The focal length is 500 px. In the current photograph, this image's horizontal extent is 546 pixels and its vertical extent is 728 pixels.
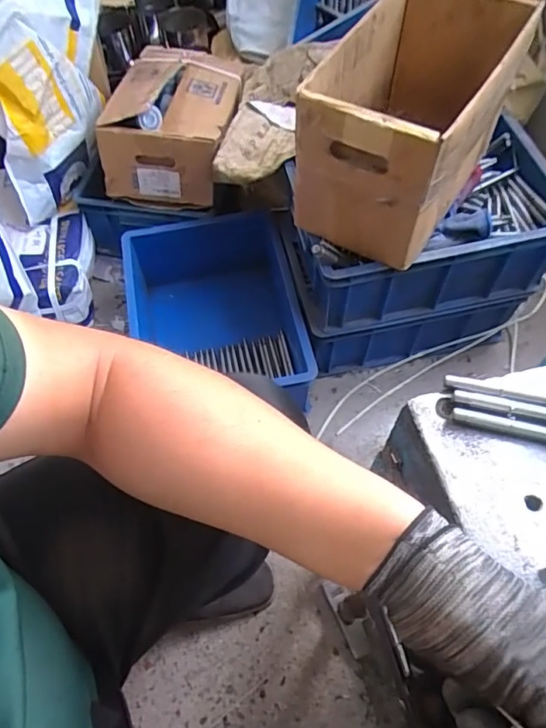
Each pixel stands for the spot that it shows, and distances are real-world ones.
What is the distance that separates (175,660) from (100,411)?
0.57 m

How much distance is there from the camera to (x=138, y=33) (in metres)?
1.46

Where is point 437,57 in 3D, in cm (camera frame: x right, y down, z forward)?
(24.2, -44.6, 82.0)

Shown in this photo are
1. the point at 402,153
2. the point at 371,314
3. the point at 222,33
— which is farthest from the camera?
the point at 222,33

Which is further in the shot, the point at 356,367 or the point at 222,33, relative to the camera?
the point at 222,33

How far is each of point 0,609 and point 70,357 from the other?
0.540ft

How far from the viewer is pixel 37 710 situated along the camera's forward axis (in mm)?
283

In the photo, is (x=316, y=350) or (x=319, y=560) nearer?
(x=319, y=560)

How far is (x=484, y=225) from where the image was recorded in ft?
2.56

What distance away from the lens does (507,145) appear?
91.4cm

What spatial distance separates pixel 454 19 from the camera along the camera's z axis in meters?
0.77

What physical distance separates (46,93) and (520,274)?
34.81 inches

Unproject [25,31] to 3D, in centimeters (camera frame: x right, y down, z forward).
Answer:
(-41.7, -54.6, 89.8)

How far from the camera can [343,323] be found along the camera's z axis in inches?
33.62

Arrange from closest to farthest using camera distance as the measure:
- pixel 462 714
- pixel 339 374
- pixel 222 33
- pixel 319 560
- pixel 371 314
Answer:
1. pixel 462 714
2. pixel 319 560
3. pixel 371 314
4. pixel 339 374
5. pixel 222 33

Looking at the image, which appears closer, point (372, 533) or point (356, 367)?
point (372, 533)

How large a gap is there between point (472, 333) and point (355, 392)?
231 mm

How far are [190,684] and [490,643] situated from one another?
2.062ft

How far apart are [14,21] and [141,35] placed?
0.66 m

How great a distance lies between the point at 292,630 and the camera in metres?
0.73

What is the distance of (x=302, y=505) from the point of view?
28.8 centimetres

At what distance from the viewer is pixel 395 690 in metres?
0.69

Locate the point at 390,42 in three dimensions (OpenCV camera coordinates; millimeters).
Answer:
(164, -448, 784)
